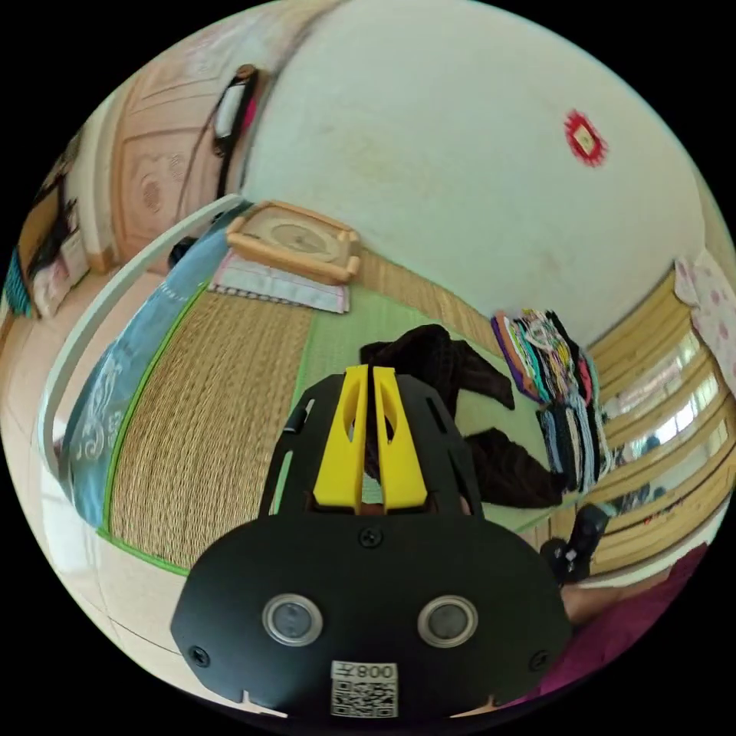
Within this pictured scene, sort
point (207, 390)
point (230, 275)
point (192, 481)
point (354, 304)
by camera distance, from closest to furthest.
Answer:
1. point (192, 481)
2. point (207, 390)
3. point (230, 275)
4. point (354, 304)

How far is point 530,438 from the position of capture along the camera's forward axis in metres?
0.749

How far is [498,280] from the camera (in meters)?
0.896

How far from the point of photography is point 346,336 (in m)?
0.512

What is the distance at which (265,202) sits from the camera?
536 mm

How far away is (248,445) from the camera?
29.5 centimetres

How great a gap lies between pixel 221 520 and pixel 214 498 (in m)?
0.034

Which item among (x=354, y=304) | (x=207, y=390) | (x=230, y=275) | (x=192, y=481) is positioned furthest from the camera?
(x=354, y=304)

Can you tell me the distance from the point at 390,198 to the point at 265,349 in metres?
0.674

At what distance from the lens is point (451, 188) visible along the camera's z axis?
56.5 centimetres

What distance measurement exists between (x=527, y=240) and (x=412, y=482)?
1.127m

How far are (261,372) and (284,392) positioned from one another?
0.055 m

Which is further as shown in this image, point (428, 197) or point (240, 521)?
point (428, 197)

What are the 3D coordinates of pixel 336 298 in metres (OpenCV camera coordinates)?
(-0.085, -0.196, 0.532)

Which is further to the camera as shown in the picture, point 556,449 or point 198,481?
point 556,449

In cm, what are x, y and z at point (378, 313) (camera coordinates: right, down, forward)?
(2.4, -18.0, 61.7)

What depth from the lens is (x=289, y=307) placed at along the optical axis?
1.544 feet

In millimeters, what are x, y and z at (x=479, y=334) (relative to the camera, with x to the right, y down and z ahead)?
(515, -189, 930)

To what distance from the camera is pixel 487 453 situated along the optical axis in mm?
546

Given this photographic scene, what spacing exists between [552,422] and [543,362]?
293 mm

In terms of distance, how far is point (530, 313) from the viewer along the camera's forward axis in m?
0.911

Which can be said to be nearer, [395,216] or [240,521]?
[240,521]

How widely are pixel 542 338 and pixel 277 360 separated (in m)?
1.095
